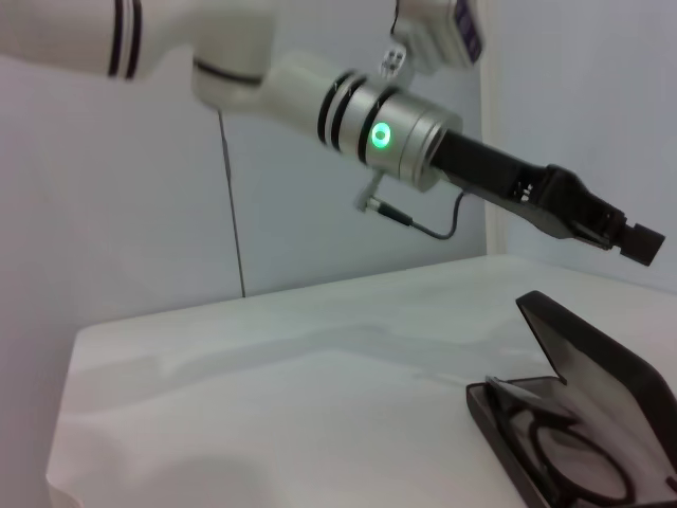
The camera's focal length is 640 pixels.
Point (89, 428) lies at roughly 0.49 m from the camera.
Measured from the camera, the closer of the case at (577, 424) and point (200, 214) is the case at (577, 424).
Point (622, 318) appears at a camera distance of 0.62 m.
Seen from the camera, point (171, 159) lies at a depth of 0.76 m.
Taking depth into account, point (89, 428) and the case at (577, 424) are 0.35 m apart.
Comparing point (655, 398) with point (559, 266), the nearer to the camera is point (655, 398).
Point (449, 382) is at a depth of 0.52 m.
